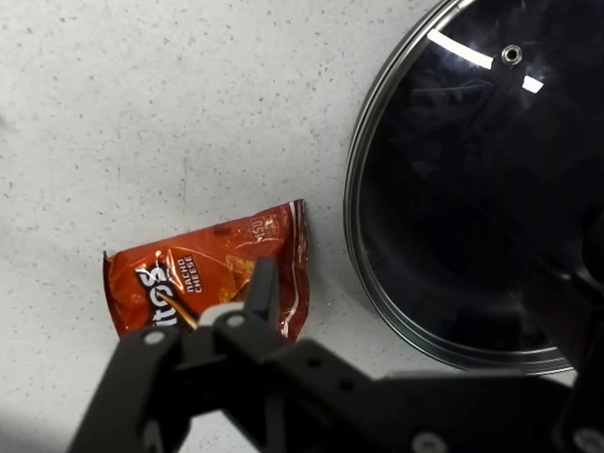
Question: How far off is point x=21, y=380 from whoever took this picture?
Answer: Close to 38.3 cm.

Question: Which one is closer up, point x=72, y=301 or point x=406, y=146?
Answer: Looks like point x=406, y=146.

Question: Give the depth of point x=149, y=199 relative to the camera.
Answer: It's roughly 32.1 cm from the lens.

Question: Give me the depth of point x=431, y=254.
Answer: Close to 34.4 cm.

